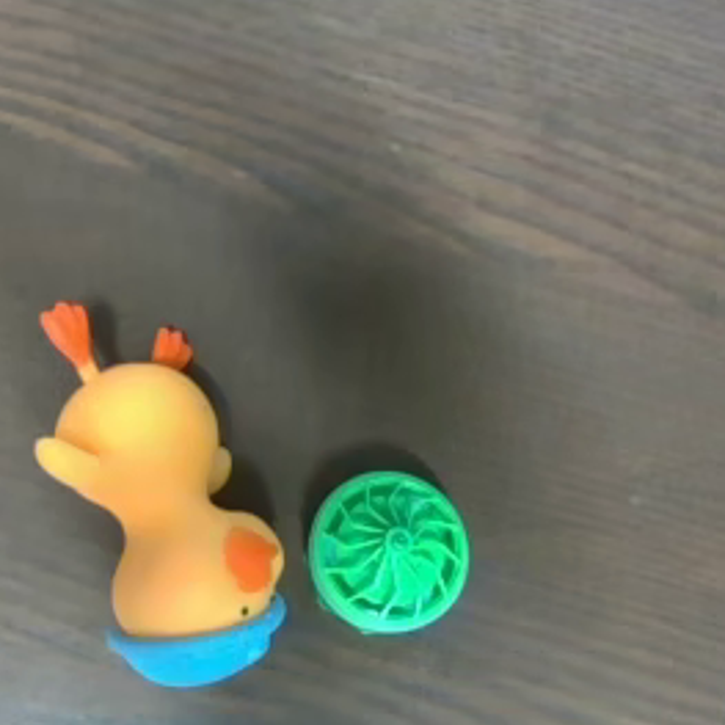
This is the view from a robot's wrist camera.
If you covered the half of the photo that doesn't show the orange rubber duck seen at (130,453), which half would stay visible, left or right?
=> left
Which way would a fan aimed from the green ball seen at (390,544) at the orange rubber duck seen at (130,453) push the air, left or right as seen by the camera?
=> left
